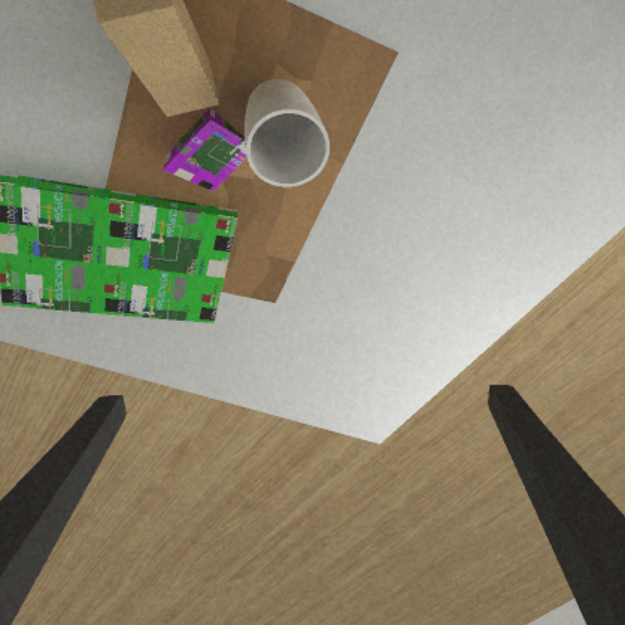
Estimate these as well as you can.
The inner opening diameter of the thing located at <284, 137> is 2.5 inches.
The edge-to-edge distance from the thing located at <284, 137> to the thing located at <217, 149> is 0.5 inches.
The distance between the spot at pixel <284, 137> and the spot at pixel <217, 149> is 2.6 inches.
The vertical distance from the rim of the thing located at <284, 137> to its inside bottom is 3.3 inches.
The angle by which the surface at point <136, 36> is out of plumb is 48 deg.
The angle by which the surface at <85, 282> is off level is 0 deg.
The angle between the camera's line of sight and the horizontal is 46 deg.
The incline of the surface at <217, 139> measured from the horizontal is 26 deg.
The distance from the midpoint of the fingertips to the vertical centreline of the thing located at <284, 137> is 3.0 inches.
